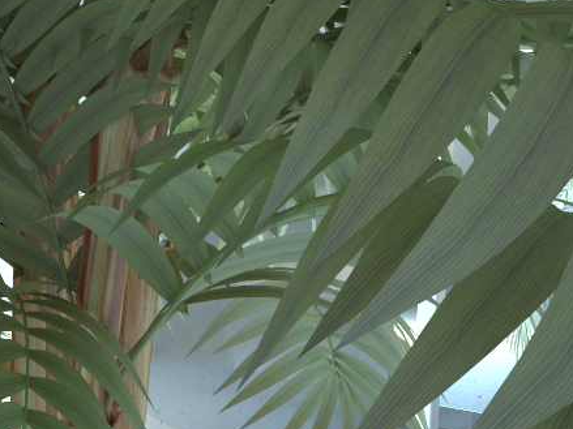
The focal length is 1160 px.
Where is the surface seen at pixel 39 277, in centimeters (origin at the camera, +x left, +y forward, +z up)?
(12, 58, -3)

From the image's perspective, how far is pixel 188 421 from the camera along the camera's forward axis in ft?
6.66

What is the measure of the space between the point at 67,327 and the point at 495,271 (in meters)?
0.28

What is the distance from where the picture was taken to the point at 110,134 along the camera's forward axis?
1.63 ft

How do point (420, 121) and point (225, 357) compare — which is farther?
point (225, 357)

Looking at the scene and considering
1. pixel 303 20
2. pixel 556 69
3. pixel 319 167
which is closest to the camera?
pixel 556 69

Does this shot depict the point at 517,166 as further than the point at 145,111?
No

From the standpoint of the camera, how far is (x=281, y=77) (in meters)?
0.45

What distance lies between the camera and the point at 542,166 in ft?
0.65

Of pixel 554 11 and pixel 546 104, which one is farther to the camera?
pixel 554 11

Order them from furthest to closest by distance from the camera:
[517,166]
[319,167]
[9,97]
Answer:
[9,97] → [319,167] → [517,166]

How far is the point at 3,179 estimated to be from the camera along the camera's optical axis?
511 millimetres

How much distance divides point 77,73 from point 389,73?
0.28 meters

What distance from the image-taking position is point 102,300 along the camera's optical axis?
0.52 meters

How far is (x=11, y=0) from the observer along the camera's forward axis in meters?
0.45

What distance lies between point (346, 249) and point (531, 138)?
3.0 inches

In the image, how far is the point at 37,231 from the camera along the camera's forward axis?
1.71ft

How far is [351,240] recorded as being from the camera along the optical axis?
10.6 inches

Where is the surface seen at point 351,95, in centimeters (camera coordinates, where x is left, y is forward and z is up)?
(-1, 23, 2)

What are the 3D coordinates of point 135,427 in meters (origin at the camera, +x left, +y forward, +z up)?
(0.06, 0.46, -0.08)

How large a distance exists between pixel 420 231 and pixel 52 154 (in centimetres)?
29

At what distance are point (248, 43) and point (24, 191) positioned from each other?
0.13 metres

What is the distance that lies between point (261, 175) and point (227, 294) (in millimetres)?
301
